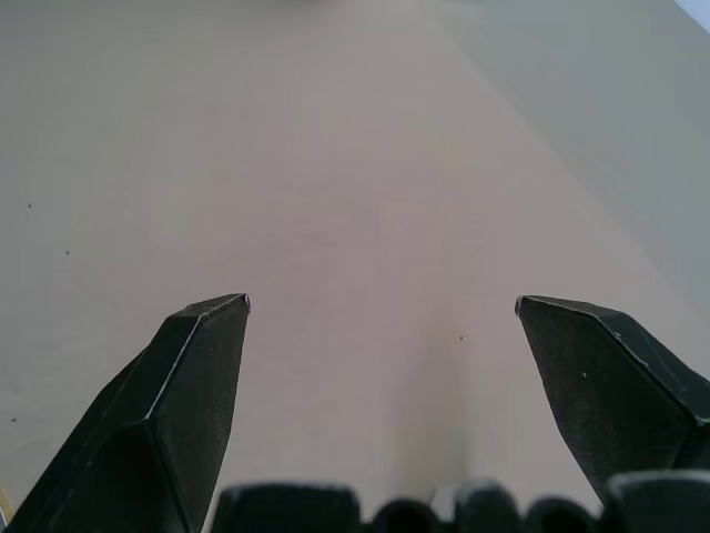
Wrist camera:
As far as I can tell, the surface at (181,374) is 6.5 cm from the camera.
Measured point to point, the surface at (113,430) and the surface at (595,469) are 7.6 cm apart.
The surface at (204,361) and the surface at (628,379) sit about 6.7 cm from each other.
From the camera's viewpoint, the farther of the surface at (561,381) and the surface at (113,430) is the surface at (561,381).
The depth of the surface at (204,361) is 7.4 cm.
Along the camera's viewing axis, the surface at (628,379) is 6.5 cm out.
